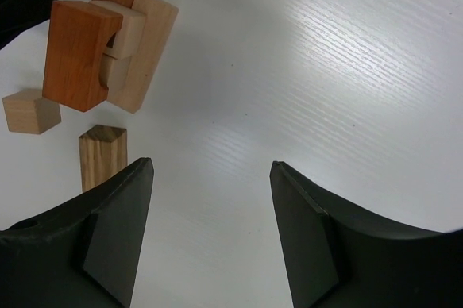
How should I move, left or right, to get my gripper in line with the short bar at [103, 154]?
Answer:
Left
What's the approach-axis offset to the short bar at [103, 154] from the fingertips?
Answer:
65mm
